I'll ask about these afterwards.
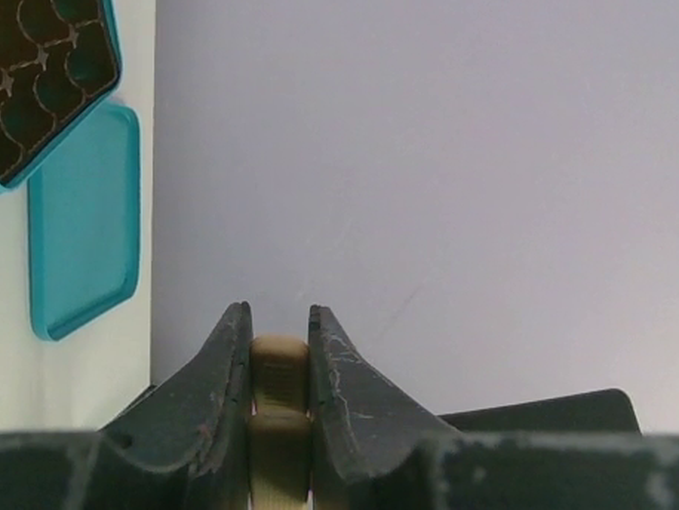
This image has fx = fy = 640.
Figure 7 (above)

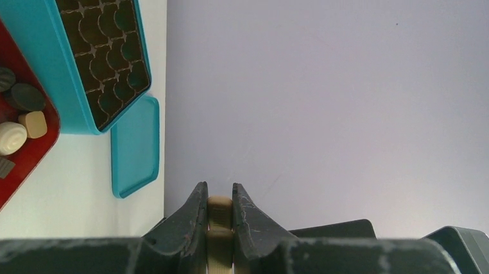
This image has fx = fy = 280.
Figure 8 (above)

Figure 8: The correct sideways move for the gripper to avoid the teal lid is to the right.
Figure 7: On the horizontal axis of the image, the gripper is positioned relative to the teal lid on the right.
